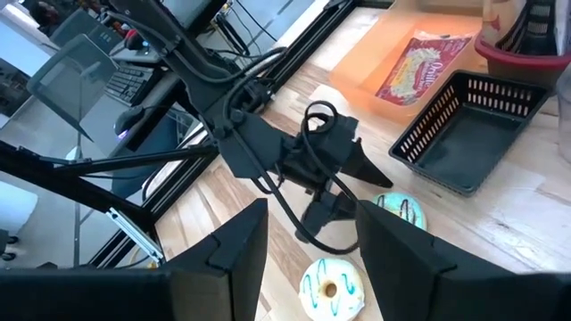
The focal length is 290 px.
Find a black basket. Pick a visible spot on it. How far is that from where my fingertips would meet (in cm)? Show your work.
Where the fingertips would meet: at (314, 211), depth ~ 10.9 cm
Black basket: at (455, 142), depth ~ 40.0 cm
Forward = object depth - fingertip depth = 40.0 - 10.9 = 29.1 cm
Right of the fingertips ~ 22.5 cm
Down from the fingertips ~ -4.6 cm
Distance = sqrt(forward**2 + right**2 + down**2) = sqrt(29.1**2 + 22.5**2 + (-4.6)**2) = 37.1 cm
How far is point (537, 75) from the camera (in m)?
0.332
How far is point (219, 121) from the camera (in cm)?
30.0
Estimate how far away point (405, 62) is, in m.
0.511
